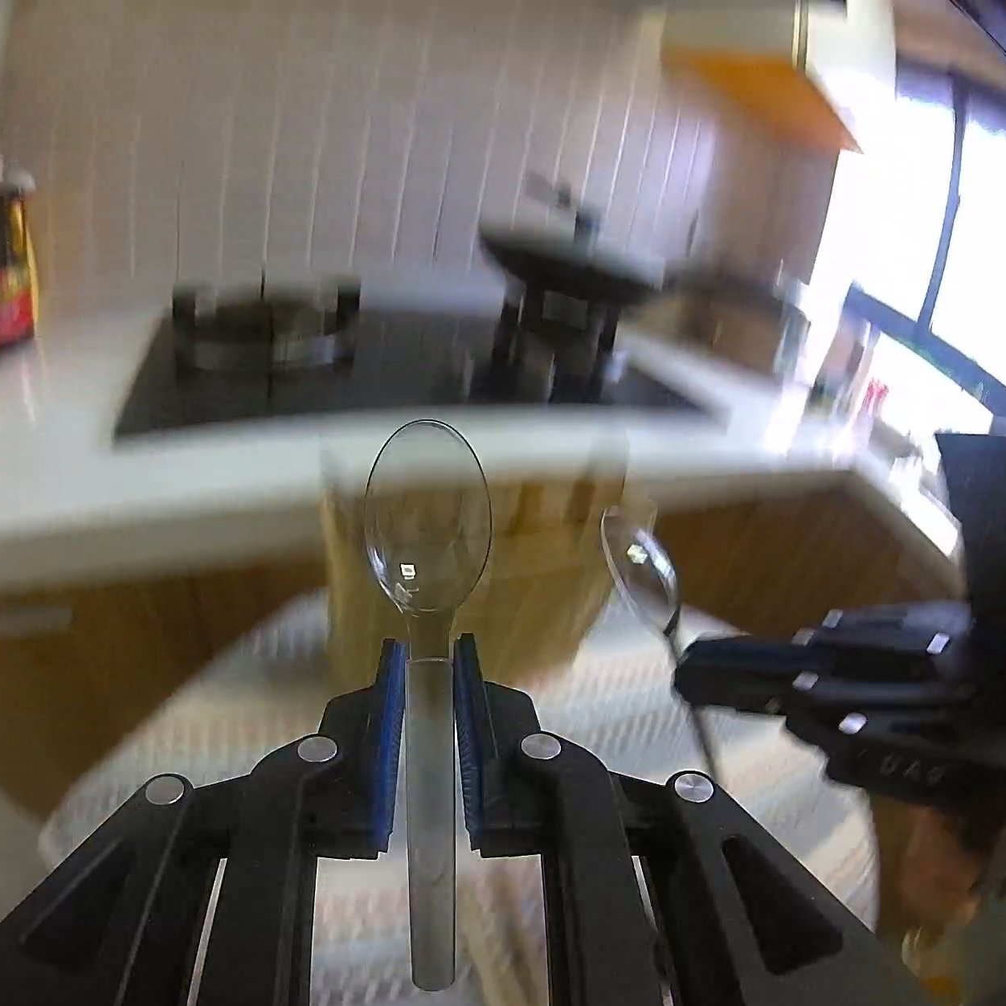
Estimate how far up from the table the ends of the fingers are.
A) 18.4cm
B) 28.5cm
A) 18.4cm

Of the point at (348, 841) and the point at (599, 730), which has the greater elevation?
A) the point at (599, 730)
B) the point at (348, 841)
B) the point at (348, 841)

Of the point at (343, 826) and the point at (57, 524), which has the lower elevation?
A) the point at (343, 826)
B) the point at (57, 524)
B) the point at (57, 524)

